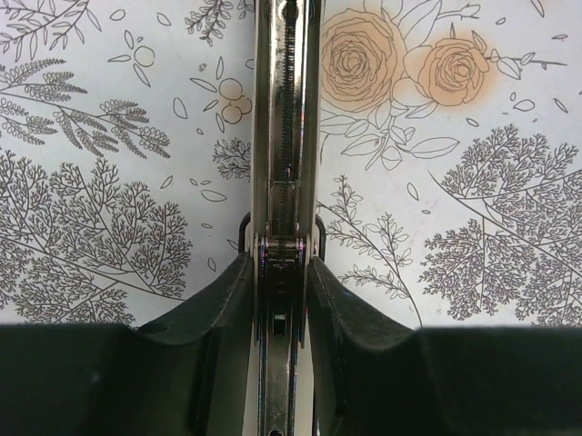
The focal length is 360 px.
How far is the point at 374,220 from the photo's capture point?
15.9cm

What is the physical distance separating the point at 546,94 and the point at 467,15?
47mm

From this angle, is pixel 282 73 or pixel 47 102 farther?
pixel 47 102

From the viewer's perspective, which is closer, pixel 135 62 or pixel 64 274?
pixel 135 62

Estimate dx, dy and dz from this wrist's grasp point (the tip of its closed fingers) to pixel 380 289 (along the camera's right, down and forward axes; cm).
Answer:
(4.7, 1.4, 1.8)

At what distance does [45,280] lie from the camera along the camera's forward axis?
16.6 cm

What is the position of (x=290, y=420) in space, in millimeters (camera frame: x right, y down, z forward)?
(3, 85, 151)

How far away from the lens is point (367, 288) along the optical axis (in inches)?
6.57

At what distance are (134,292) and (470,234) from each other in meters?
0.16

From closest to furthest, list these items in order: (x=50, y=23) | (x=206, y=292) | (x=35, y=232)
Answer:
(x=206, y=292) < (x=50, y=23) < (x=35, y=232)

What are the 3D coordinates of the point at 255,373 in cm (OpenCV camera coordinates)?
(-1.2, 6.3, 14.7)

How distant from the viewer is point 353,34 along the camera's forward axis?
141mm

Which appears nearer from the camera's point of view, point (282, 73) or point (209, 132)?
point (282, 73)

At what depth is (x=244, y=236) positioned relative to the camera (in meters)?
0.16

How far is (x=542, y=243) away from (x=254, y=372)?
142 millimetres

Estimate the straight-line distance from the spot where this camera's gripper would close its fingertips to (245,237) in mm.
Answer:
19

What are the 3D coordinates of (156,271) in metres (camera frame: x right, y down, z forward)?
(-0.059, 0.023, 0.165)

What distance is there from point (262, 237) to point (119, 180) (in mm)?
72

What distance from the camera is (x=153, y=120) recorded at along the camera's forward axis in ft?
0.49

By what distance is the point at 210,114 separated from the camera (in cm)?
14.8

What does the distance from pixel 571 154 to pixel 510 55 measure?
51mm

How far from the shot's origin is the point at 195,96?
0.481 ft

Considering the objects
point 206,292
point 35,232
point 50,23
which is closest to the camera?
point 206,292

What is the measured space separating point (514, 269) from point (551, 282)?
2.0 cm

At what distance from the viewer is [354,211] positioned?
0.16m

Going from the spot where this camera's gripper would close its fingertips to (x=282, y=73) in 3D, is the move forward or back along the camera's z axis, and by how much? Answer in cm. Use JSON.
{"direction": "back", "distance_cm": 3.0}

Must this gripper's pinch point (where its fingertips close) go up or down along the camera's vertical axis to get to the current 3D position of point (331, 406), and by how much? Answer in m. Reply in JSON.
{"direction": "down", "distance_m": 0.019}
